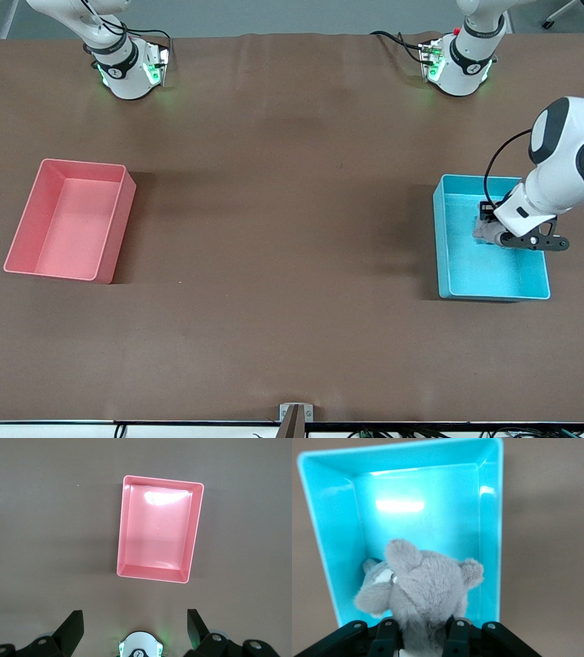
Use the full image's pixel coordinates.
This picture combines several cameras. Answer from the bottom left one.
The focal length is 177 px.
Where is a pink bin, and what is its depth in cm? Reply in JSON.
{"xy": [157, 573], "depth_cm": 63.7}
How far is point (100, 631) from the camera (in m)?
0.755
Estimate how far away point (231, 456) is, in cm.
58.6
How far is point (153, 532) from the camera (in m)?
0.653
